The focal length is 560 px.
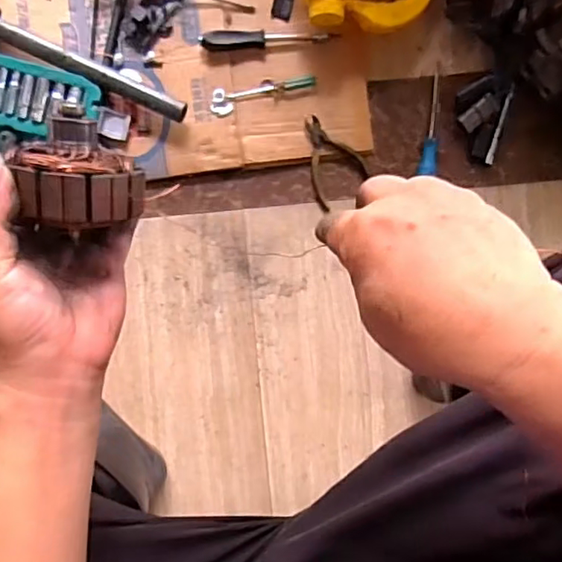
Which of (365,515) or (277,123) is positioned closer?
(365,515)

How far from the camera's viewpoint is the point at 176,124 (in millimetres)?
730

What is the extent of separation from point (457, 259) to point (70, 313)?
0.20m

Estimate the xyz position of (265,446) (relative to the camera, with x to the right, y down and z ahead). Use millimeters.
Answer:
(-22, 227, 731)

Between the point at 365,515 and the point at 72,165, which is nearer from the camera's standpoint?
the point at 72,165

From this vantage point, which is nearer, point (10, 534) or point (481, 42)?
point (10, 534)

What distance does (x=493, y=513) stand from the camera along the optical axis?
0.36 m

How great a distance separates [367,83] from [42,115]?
41.7 centimetres

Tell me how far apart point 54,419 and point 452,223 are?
0.23 m

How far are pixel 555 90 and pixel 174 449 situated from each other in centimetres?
67.5

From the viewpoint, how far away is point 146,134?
2.403ft

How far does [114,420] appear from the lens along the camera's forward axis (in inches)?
26.06

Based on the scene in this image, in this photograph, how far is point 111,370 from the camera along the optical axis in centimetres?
73.3

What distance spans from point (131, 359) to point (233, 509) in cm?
24.4

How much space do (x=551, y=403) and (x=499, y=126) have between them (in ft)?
2.05

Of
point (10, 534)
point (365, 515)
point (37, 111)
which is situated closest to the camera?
point (10, 534)

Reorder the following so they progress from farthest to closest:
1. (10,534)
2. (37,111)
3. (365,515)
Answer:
1. (37,111)
2. (365,515)
3. (10,534)

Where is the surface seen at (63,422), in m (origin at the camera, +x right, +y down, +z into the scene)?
(-0.120, 0.079, 0.295)

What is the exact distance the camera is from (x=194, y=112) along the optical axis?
0.73 m

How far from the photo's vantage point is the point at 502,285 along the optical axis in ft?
0.74

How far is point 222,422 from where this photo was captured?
729mm

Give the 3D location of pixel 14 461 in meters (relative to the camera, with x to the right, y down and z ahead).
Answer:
(-0.140, 0.096, 0.279)

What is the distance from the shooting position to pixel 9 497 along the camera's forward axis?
27.5 cm
